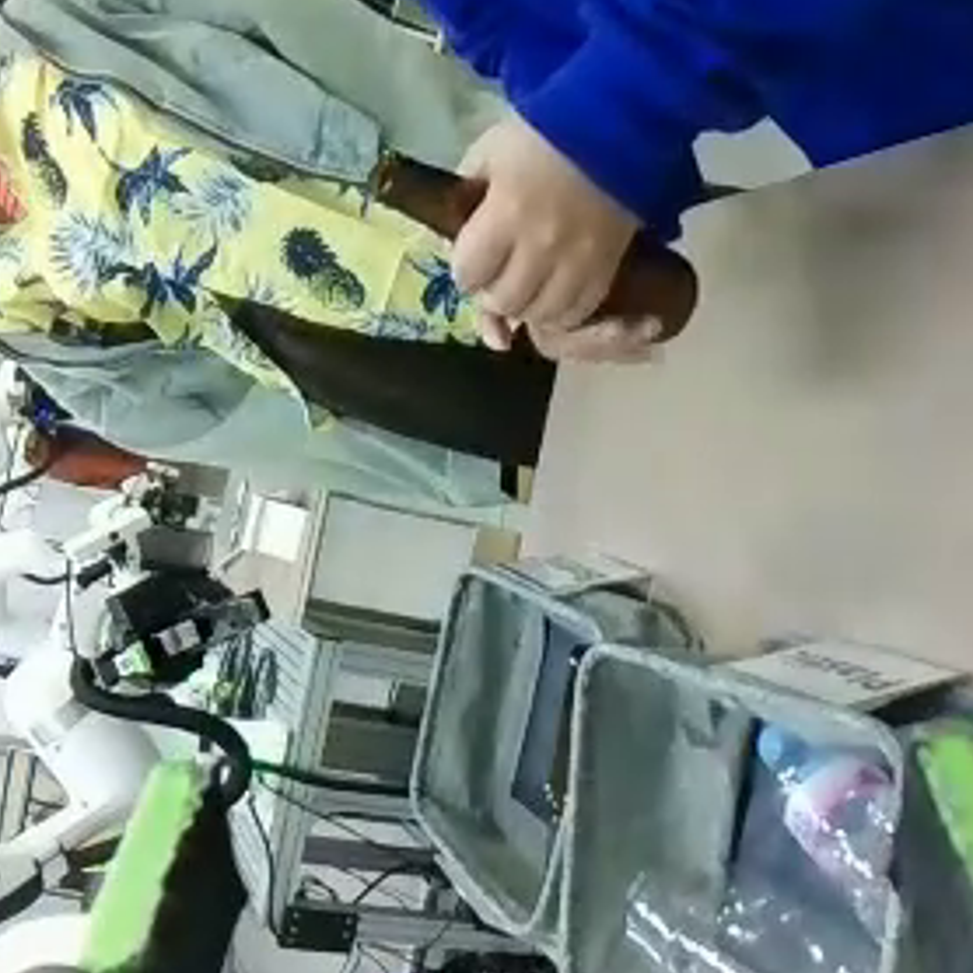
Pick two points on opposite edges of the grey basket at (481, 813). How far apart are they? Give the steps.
Physical size ≈ 25.8 cm
Opposite edges: (456, 886), (592, 571)
Size in pixels = √((592 - 456)² + (886 - 571)²) = 343 px
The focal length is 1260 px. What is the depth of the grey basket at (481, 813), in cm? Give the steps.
Depth = focal length × physical size / size in pixels = 1260 × 25.8 / 343 = 94.8 cm
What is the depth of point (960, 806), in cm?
12.4
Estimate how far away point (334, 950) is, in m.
2.542
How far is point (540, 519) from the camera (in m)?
1.118
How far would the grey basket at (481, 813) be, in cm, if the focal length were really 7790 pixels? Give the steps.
Depth = focal length × physical size / size in pixels = 7790 × 25.8 / 343 = 586.0 cm
